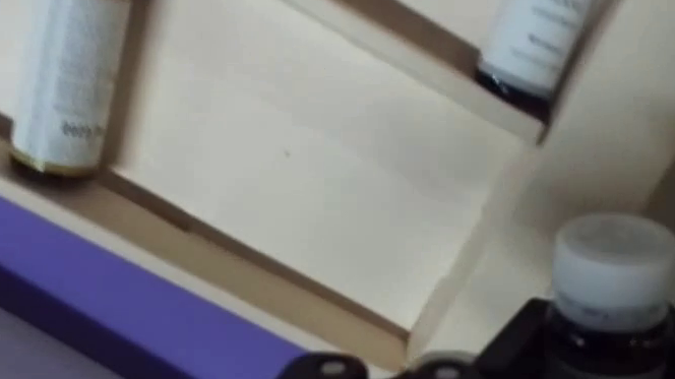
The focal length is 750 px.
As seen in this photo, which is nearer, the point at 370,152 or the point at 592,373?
the point at 592,373

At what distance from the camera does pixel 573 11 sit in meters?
0.20

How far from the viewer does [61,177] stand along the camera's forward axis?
0.811 feet

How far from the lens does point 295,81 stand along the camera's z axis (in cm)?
24.1

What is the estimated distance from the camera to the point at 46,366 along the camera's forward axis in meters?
0.27

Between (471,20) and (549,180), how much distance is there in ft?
0.18

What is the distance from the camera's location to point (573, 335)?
0.450 ft

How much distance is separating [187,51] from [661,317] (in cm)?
16.6

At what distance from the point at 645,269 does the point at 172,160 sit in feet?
0.55

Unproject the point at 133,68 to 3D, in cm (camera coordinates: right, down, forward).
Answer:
(-6.2, -3.7, 24.9)

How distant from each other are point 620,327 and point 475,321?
0.314ft

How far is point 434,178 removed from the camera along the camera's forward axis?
0.24m

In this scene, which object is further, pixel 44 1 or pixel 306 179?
pixel 306 179

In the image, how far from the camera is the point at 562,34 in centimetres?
20.5

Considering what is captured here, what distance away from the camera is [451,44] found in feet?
0.76

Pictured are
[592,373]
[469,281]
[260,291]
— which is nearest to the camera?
[592,373]

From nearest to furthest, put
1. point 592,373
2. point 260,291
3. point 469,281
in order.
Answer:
point 592,373
point 469,281
point 260,291

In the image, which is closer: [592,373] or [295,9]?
[592,373]

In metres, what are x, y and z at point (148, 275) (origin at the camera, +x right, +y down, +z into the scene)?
(-0.064, 0.031, 0.271)

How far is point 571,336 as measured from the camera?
137 millimetres

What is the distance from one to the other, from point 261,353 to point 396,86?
0.11 m

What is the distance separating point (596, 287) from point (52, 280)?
8.07 inches

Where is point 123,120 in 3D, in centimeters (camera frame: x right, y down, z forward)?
(-6.7, -2.1, 25.5)
